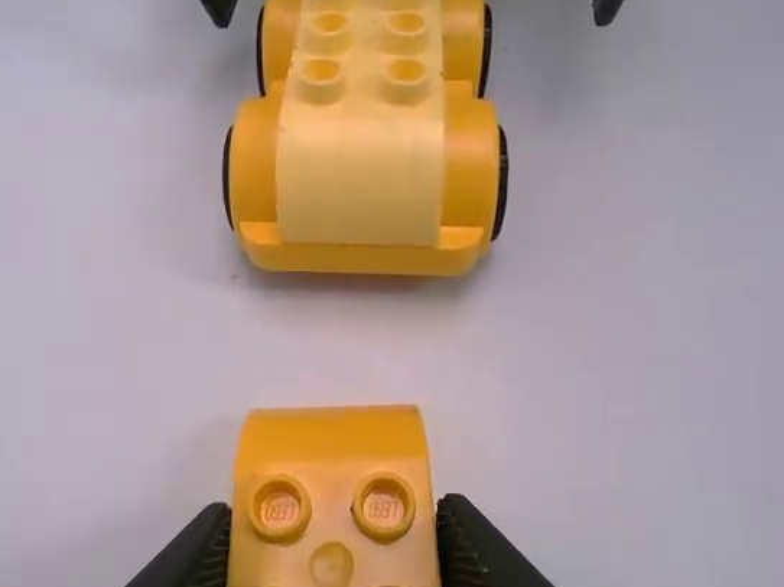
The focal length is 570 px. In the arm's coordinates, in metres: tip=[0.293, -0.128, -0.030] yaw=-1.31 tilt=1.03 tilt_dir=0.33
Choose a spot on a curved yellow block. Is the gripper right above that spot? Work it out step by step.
Curved yellow block: pixel (328, 450)
Where the gripper would land: (337, 530)
Error right in the image ≈ 0.000 m
Error up in the image ≈ 0.010 m
Image right, in the arm's axes = (cos(yaw), sin(yaw)) = (cos(-1.31), sin(-1.31)) = (0.258, -0.966)
Image up, in the arm's axes = (-sin(yaw), cos(yaw)) = (0.966, 0.258)
Move = error right × image right + error up × image up = 0.000 × (0.258, -0.966) + 0.010 × (0.966, 0.258) = (0.010, 0.003) m
Goal = tip + move = (0.293, -0.128) + (0.010, 0.003) = (0.303, -0.125) m
Distance to move = √(0.010² + 0.003²) = 0.010 m
Lined up (within 0.02 m)? 0.010 < 0.02, so yes
